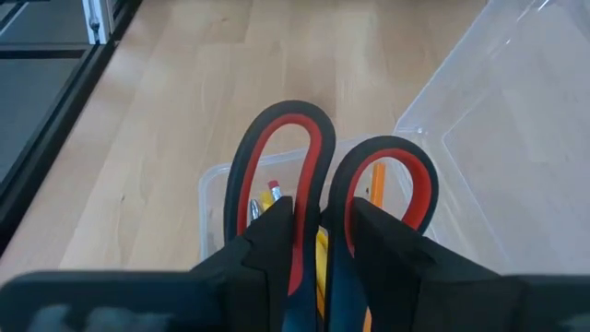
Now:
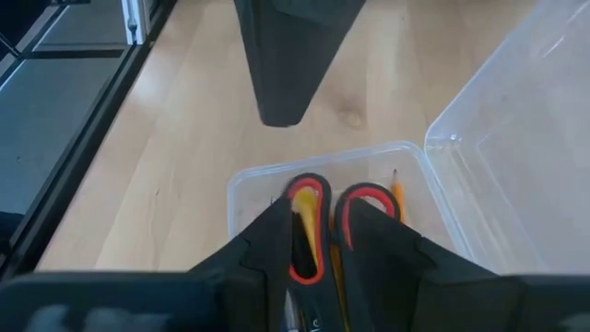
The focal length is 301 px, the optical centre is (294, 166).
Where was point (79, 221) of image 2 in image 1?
[37, 229]
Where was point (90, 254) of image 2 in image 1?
[50, 263]
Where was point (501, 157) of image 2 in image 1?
[464, 149]
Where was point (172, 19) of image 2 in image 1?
[138, 18]
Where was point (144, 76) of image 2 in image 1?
[108, 76]
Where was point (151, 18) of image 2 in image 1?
[115, 17]
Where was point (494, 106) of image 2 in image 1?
[457, 101]
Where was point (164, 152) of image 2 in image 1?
[130, 154]
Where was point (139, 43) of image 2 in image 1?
[102, 43]
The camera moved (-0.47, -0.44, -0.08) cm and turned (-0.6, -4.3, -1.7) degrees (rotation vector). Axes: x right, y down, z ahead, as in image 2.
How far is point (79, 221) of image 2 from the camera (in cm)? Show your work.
Match in image 1: (37, 229)
Lens distortion: small
With the camera's turn undone = (37, 229) rotated by (0.6, 4.3, 1.7) degrees = (73, 215)
Disparity in x = 73 - 79 = -6 px, too small to triangulate
Estimated depth ~ 22.7 cm
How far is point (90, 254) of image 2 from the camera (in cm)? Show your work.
Match in image 1: (50, 263)
Lens distortion: small
With the camera's turn undone = (50, 263) rotated by (0.6, 4.3, 1.7) degrees = (84, 248)
Disparity in x = 84 - 90 = -6 px, too small to triangulate
Estimated depth ~ 21.2 cm
